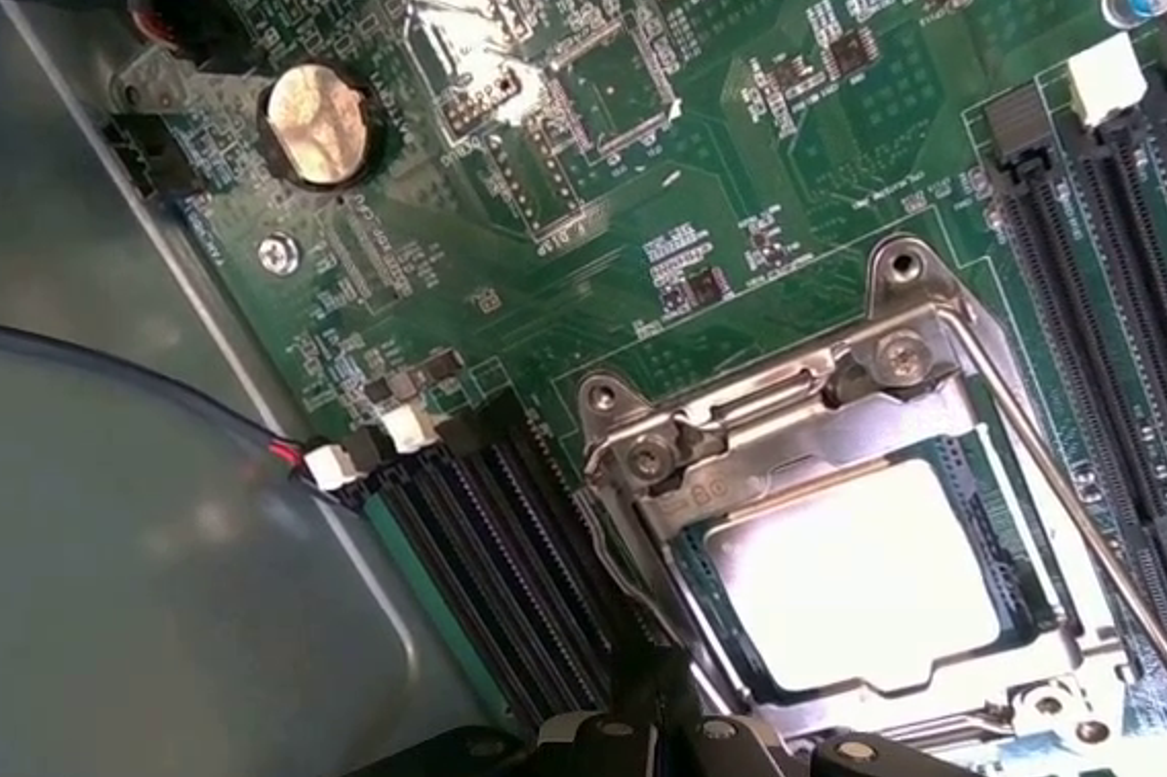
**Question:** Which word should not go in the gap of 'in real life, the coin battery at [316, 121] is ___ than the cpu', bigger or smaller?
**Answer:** bigger

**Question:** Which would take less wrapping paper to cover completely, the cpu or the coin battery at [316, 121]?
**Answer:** the coin battery

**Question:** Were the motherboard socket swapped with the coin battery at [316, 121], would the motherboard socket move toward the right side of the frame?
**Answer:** no

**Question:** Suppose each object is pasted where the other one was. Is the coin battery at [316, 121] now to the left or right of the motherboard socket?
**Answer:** right

